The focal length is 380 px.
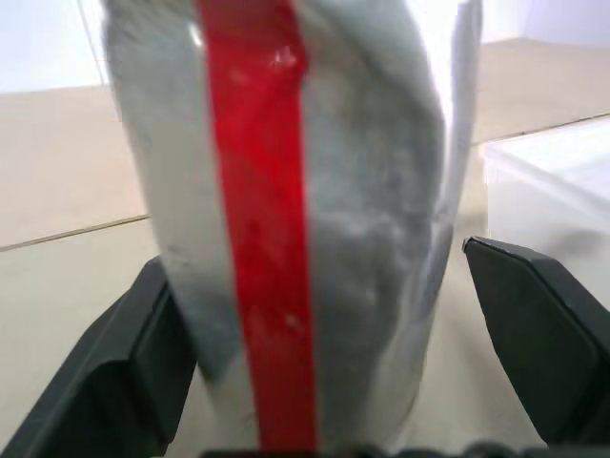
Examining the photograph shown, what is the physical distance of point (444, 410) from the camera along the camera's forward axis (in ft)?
0.296

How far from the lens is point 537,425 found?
7.1cm

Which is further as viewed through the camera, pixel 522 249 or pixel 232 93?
pixel 522 249

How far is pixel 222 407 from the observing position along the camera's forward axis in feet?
0.236

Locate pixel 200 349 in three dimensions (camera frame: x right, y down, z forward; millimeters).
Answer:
(-19, 22, 68)

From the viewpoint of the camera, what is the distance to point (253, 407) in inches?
2.71

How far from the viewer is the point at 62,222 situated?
0.184m

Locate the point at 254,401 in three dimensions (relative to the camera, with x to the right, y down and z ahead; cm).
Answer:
(-0.9, 3.1, 6.8)

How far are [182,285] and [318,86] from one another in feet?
0.127

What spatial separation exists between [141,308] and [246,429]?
0.031 m

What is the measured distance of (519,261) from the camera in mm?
75

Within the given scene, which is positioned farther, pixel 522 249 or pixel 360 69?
pixel 522 249

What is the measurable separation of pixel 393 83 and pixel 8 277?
6.58 inches

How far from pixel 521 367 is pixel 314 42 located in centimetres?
7.2

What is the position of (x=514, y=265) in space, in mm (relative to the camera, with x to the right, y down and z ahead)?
(43, 7, 77)

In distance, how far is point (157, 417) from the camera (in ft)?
0.204

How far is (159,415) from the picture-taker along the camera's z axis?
0.062m

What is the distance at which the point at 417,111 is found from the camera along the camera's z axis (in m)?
0.061

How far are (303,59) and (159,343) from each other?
50 millimetres

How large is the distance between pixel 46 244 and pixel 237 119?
159 mm
